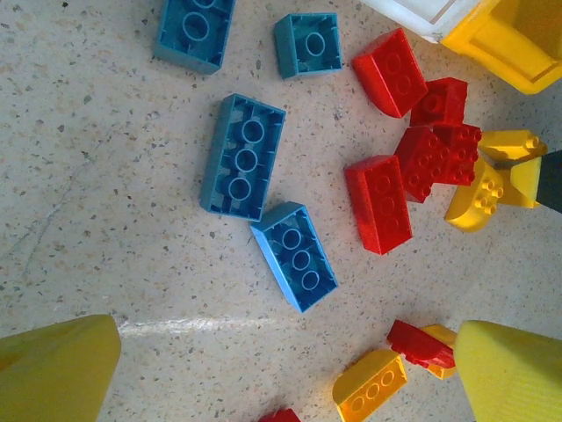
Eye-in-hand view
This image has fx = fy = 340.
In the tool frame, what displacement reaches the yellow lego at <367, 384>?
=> It's 6.3cm right, 16.5cm down and 10.6cm forward in the gripper's frame.
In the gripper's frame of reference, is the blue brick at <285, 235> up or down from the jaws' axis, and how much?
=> The gripper's vertical error to the blue brick at <285, 235>, expressed in its own frame, is 3.9cm down.
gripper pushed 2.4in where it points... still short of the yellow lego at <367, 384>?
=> Yes
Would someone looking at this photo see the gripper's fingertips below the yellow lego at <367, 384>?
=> No.
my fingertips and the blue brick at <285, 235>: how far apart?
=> 12.3cm, roughly.
